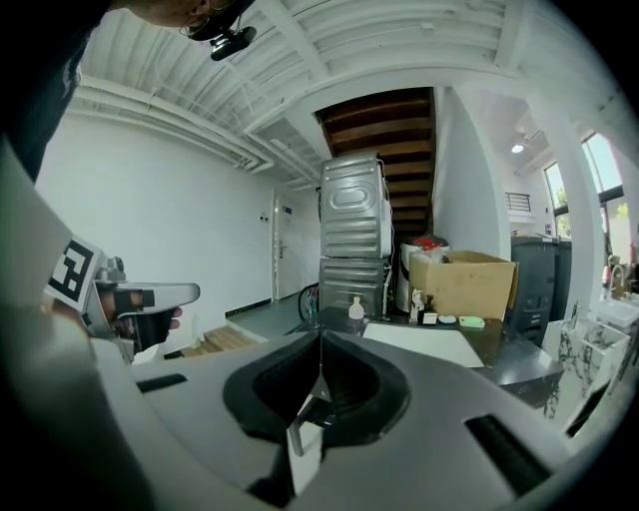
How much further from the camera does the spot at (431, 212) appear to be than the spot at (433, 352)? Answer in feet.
5.9

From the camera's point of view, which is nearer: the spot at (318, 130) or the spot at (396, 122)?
spot at (396, 122)

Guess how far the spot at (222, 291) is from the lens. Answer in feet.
5.9

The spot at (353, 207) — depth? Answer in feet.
3.6

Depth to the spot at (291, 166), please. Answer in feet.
7.9

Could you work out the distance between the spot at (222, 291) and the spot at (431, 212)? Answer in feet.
11.5

